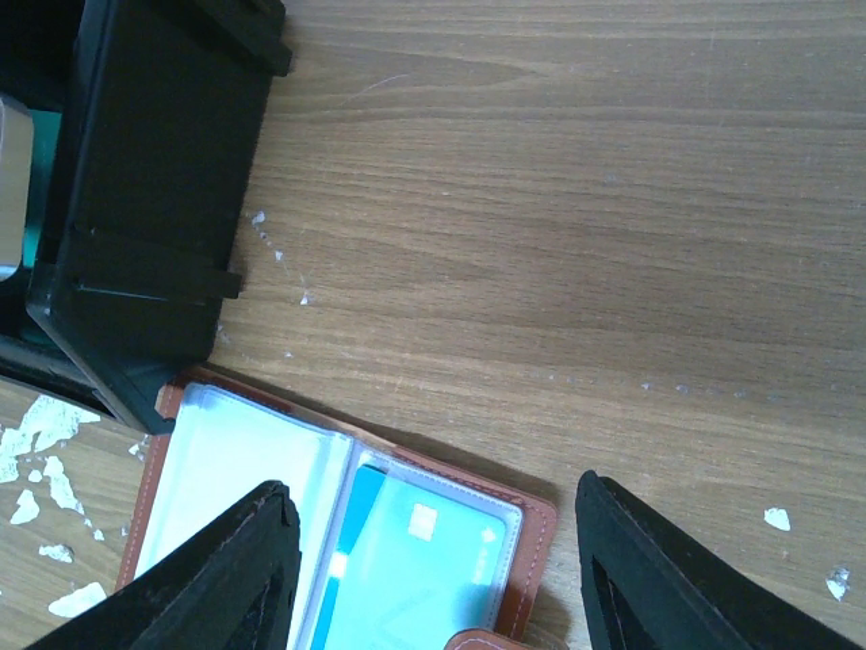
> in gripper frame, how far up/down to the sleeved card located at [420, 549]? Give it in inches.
2.8 in down.
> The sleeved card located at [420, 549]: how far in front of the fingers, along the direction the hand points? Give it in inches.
~2.0 in.
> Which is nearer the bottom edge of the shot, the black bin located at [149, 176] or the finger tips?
The finger tips.
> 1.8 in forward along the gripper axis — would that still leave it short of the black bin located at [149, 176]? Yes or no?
Yes.
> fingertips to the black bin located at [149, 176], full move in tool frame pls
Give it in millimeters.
88 mm left, 42 mm up and 94 mm forward.
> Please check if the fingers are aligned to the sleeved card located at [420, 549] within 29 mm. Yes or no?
No.
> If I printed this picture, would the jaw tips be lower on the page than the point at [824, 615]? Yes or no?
No.
